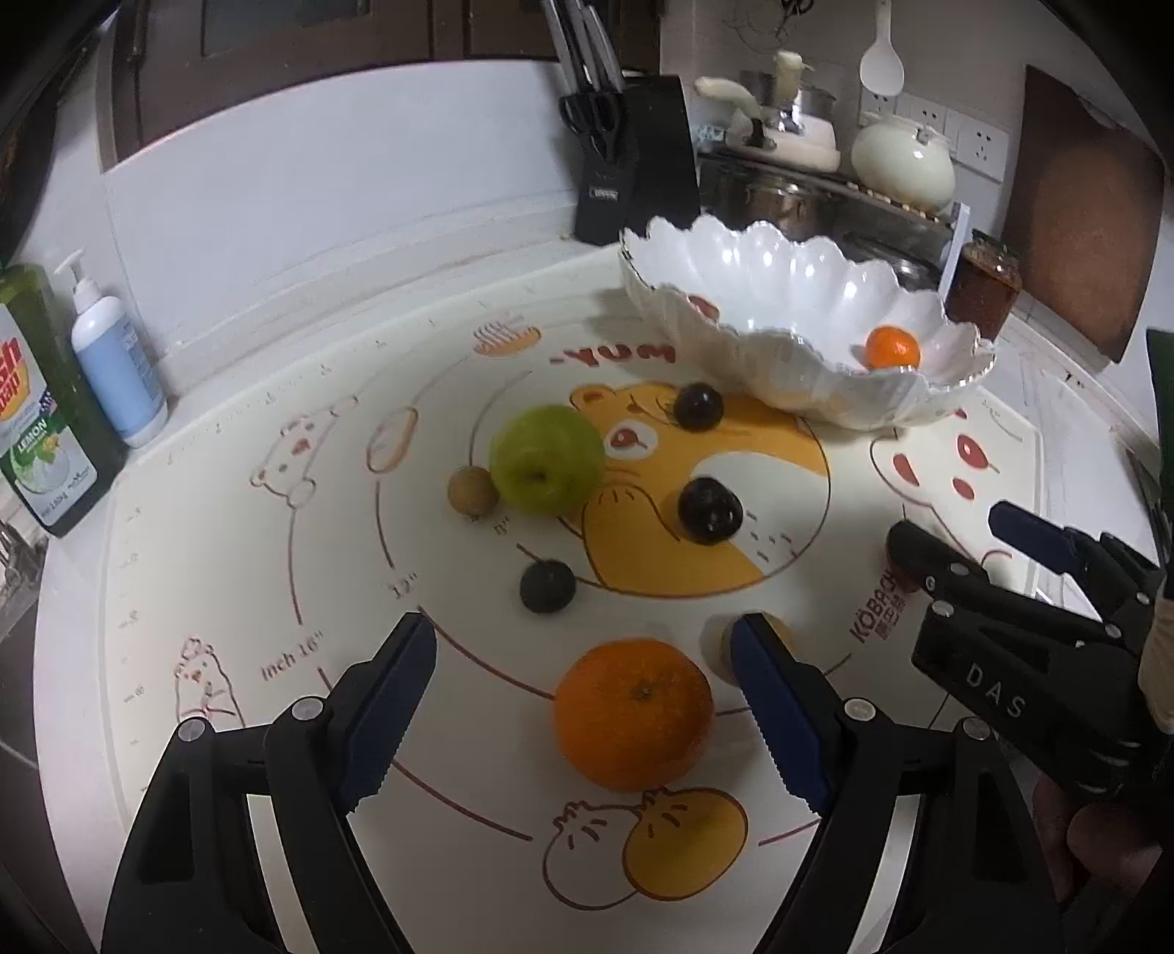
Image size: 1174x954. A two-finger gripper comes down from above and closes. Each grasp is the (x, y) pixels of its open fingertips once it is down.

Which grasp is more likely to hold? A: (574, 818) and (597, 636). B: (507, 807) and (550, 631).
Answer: A

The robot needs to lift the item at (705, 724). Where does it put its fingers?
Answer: [[531, 686], [728, 758]]

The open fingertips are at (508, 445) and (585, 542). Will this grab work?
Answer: Yes

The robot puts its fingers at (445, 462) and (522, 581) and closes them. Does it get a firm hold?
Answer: No

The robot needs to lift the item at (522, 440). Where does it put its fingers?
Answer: [[475, 529], [629, 459]]

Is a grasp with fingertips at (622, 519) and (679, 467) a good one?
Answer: No

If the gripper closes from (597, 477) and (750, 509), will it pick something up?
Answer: No

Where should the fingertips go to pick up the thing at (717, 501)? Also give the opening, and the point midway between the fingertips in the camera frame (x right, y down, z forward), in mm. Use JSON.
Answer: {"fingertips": [[653, 525], [756, 525]], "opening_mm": 47, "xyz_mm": [54, 12, 191]}

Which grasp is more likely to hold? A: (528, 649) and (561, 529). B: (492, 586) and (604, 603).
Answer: B

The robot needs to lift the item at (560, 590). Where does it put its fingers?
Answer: [[494, 598], [602, 586]]

